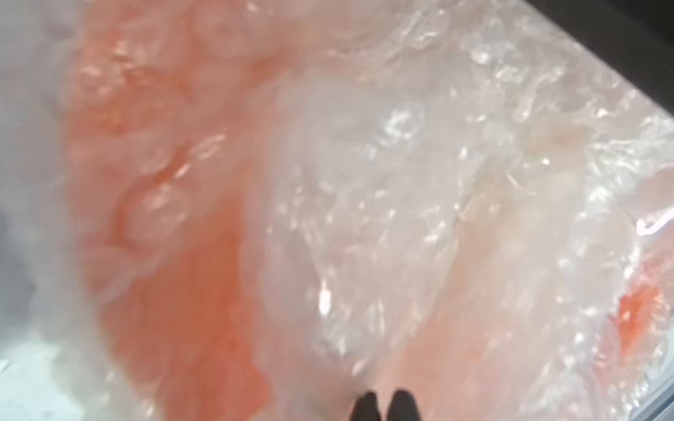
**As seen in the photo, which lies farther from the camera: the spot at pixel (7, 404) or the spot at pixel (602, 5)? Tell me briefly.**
Farther: the spot at pixel (7, 404)

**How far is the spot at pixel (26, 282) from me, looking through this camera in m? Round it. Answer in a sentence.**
I'd estimate 0.11 meters.

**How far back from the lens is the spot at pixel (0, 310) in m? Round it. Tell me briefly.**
0.11 meters.

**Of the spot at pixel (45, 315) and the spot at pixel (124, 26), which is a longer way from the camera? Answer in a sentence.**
The spot at pixel (45, 315) lies farther out.

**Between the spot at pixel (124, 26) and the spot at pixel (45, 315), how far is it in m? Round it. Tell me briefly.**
roughly 0.06 meters

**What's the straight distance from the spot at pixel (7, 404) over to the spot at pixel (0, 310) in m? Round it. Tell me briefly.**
Estimated: 0.02 meters.

